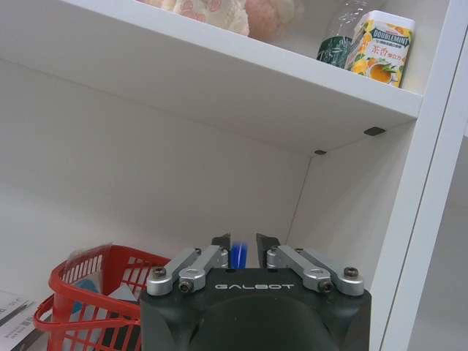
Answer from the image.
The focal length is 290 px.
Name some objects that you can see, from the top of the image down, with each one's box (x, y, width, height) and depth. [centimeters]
- clear plastic bottle: [317, 0, 69, 68], 30.5 cm
- red plastic basket: [34, 246, 135, 105], 25.0 cm
- white printed box: [0, 301, 42, 50], 30.6 cm

